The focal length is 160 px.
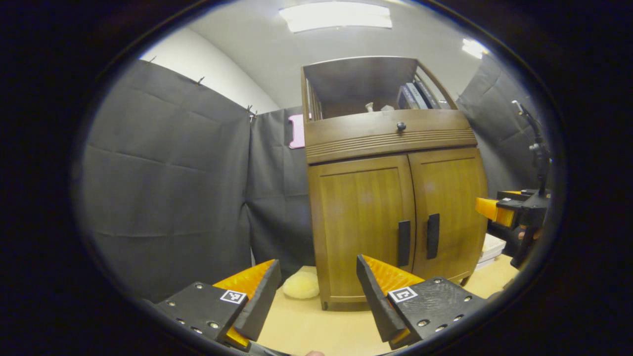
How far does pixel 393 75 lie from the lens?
1.979ft

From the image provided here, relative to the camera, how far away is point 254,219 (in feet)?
3.63

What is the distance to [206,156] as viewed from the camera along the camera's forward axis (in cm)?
97.5

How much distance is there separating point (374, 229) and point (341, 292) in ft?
0.87

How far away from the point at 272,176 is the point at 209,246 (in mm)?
745

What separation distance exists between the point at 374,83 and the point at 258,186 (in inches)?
44.32

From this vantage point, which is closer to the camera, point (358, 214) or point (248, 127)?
point (358, 214)

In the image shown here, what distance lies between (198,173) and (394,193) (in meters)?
1.15

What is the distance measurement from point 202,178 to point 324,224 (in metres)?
0.96

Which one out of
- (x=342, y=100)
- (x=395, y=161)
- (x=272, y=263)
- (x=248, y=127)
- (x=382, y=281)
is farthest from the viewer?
(x=248, y=127)

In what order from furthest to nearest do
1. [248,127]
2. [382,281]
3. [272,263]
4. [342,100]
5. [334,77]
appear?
[248,127] > [342,100] > [334,77] > [272,263] > [382,281]

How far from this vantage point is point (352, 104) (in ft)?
2.86

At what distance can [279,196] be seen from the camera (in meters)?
1.11

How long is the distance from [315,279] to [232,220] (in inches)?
30.58

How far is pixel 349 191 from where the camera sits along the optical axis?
1.354ft

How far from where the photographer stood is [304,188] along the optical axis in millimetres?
1083

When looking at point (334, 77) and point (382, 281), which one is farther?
point (334, 77)

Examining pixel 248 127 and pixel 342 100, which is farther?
pixel 248 127

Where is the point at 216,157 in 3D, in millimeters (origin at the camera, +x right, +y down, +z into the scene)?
(-772, -207, 1051)

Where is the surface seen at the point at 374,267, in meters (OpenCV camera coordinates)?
(0.053, 0.088, 0.115)

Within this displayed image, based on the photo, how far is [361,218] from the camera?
395 millimetres

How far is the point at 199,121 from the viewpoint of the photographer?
93.8 cm

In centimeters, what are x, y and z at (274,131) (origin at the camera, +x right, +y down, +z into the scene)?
(-34.9, -48.5, 127.1)
